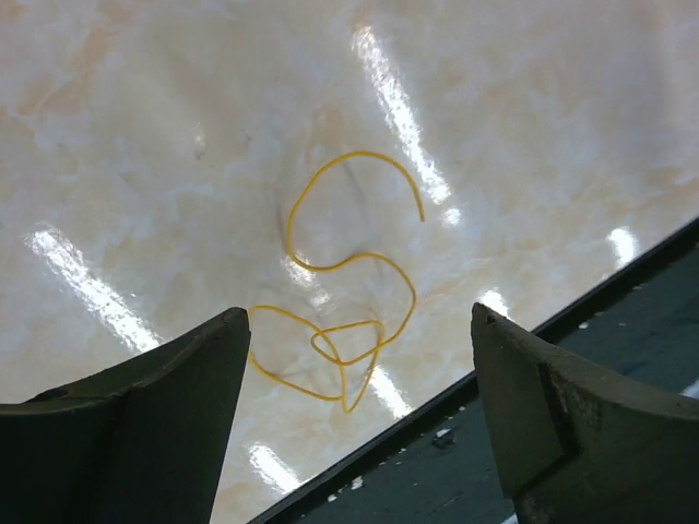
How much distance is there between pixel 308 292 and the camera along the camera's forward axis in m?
0.23

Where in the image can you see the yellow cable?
[371,255]

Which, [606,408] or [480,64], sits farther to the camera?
[480,64]

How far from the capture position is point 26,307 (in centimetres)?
19.3

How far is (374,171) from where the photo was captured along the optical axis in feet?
0.71

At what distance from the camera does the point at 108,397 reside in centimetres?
7.1

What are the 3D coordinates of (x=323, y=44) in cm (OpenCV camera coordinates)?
(-1.4, -9.9, 19.2)

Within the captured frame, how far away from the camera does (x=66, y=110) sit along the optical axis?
0.17 metres

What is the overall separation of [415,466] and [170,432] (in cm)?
23.5

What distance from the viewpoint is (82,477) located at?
63 millimetres

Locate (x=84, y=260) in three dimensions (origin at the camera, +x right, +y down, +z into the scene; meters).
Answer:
(-0.124, -0.001, 0.193)

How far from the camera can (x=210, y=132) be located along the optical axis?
19.1 cm

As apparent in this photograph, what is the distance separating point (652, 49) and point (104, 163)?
11.49 inches

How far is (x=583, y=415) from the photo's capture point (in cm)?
7.3

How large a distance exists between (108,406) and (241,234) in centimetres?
14.7

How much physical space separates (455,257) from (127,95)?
181 mm

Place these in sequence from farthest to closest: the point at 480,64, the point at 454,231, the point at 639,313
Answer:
1. the point at 639,313
2. the point at 454,231
3. the point at 480,64

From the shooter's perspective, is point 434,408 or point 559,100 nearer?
point 559,100
